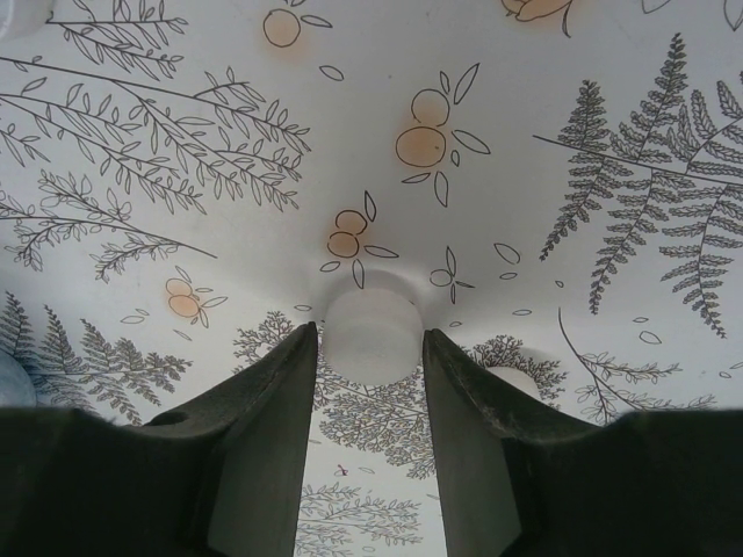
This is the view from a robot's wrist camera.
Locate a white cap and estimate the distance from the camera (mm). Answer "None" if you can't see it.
(x=372, y=319), 138 mm
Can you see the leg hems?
No
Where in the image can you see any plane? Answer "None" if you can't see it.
None
